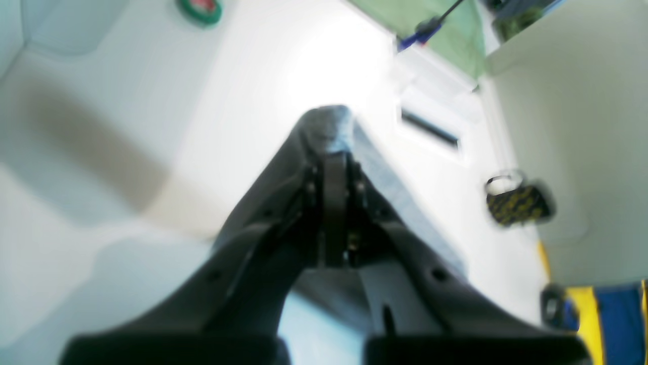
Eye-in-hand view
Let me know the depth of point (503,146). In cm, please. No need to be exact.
67 centimetres.
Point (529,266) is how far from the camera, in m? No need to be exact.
0.55 metres.
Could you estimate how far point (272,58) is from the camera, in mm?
400 millimetres.
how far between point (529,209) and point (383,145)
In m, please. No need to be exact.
0.31 metres.
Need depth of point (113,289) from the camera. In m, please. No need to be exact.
0.23 metres.
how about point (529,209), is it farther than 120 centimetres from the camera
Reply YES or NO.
NO.
